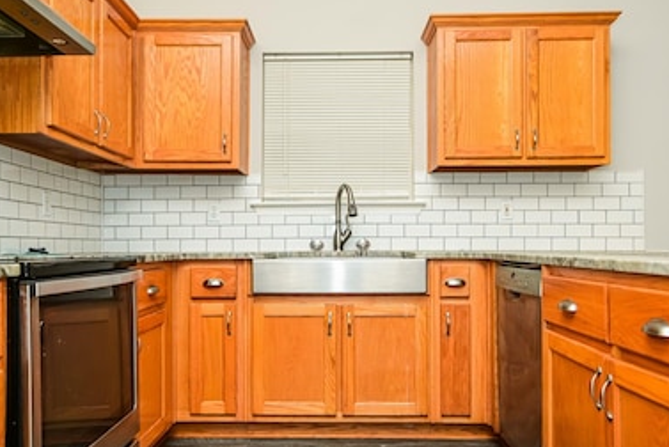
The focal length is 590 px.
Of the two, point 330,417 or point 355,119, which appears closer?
point 330,417

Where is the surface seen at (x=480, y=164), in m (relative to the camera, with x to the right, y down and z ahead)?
(0.79, -0.32, 3.20)

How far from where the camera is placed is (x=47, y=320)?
1.53 meters

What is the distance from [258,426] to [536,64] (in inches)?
93.6

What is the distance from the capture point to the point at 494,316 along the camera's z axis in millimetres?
2871

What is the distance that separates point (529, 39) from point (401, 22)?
777mm

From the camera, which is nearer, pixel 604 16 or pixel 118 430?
pixel 118 430

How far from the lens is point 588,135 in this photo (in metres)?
3.18

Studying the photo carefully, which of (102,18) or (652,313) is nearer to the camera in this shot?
(652,313)

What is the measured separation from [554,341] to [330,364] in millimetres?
1182

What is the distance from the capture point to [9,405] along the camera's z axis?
1419 millimetres

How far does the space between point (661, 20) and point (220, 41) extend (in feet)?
8.47

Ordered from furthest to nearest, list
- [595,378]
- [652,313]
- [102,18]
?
[102,18]
[595,378]
[652,313]

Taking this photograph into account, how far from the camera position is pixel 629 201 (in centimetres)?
352

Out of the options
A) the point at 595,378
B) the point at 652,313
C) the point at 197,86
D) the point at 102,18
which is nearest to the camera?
the point at 652,313

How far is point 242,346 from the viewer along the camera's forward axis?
2905 millimetres

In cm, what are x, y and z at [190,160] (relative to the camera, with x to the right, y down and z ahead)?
(-79, -35, 320)

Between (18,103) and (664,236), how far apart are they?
11.4 feet

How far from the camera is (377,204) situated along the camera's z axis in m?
3.53

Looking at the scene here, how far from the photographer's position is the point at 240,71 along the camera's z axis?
324 cm

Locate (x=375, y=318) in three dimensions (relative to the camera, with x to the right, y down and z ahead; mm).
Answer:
(197, 465, 2897)

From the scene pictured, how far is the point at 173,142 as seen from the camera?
318 cm

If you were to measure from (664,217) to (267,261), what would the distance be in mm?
2378
